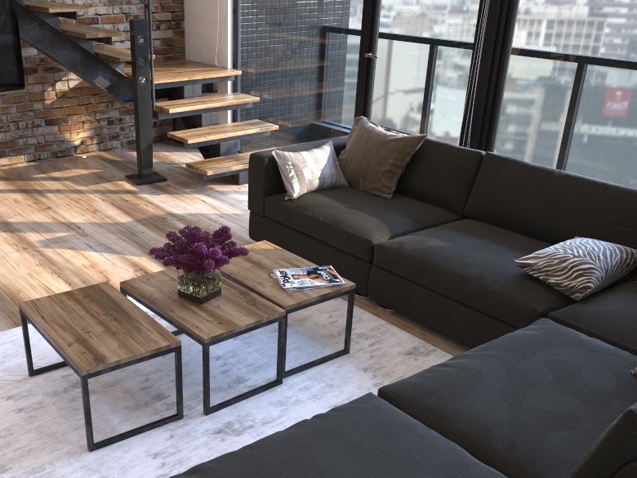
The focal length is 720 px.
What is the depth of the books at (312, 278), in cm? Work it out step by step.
Opposite edges: (275, 280), (339, 274)
Actual size ≈ 28.1 cm
Size in the image = √((339 − 275)² + (280 − 274)²) = 64 px
Depth = focal length × actual size / size in the image = 720 × 28.1 / 64 = 316.1 cm
